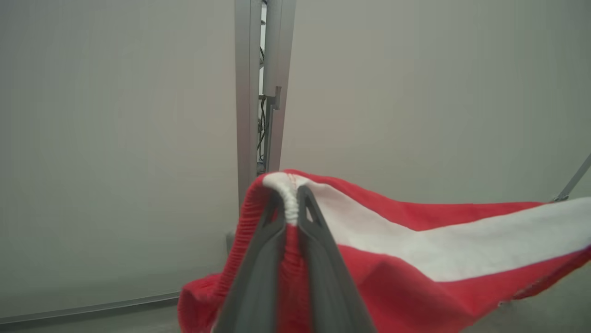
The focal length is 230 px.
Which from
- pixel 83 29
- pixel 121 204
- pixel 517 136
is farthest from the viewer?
pixel 517 136

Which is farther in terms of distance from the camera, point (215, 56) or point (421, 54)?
point (421, 54)

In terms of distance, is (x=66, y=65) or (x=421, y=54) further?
(x=421, y=54)

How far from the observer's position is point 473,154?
1.825 ft

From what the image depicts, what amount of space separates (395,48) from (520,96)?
1.271ft

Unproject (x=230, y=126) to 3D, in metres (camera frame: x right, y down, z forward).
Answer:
(-0.100, -0.077, 0.347)

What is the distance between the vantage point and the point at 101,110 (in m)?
0.279

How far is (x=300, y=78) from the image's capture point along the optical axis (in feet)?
1.134

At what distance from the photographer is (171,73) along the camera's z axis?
0.284 m

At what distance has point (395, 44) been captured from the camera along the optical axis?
359mm

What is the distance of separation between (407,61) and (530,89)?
0.379m

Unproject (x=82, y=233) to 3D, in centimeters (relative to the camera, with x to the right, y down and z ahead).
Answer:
(-34.6, 9.4, 35.4)

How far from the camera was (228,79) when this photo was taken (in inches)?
12.34

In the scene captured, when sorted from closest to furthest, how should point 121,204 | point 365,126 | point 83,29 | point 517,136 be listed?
point 83,29 < point 121,204 < point 365,126 < point 517,136

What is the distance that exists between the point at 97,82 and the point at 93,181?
0.144 m

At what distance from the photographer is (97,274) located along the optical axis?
403 millimetres

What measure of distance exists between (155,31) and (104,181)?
22.3cm

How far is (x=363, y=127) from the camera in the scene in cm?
42.4

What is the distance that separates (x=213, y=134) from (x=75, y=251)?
31.3 centimetres

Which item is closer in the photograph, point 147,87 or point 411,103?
point 147,87

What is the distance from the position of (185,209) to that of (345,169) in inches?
12.28

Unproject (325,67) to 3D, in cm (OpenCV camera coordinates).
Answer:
(4.7, -16.8, 34.7)

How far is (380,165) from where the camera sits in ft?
1.599
